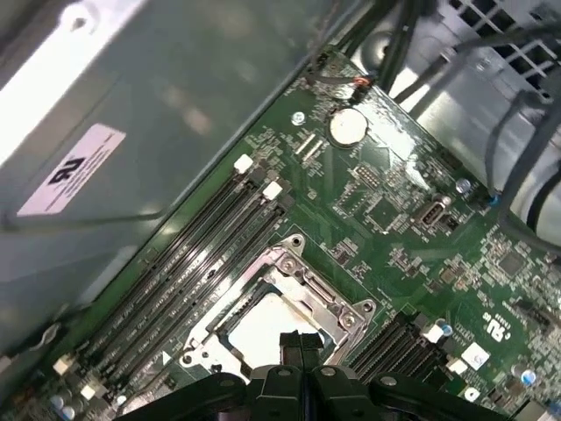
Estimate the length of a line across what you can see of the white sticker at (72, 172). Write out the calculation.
True span: about 3.1 cm
Opposite edges: (37, 214), (111, 128)
Span in the image = sqrt((111 - 37)^2 + (214 - 128)^2) = 113 px
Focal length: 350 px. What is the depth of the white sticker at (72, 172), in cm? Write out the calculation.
Depth = focal length * true span / span in the image = 350 * 3.1 / 113 = 9.6 cm
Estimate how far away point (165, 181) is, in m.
0.158
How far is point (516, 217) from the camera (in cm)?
19.9
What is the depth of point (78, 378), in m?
0.189
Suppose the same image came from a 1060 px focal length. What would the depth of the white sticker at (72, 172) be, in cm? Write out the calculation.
Depth = focal length * true span / span in the image = 1060 * 3.1 / 113 = 29.1 cm
